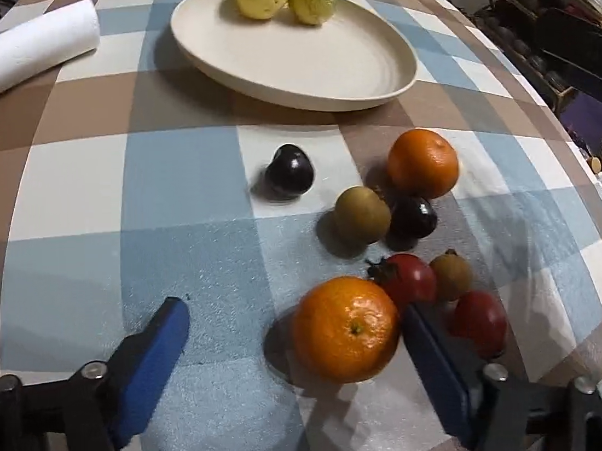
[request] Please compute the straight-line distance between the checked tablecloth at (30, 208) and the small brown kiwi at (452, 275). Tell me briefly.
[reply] Around 22.9 cm, point to point.
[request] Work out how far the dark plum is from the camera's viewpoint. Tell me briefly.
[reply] 17.1 cm.
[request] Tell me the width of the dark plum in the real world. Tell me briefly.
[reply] Roughly 2.5 cm.
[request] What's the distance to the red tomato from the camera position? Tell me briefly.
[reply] Its depth is about 13.9 cm.
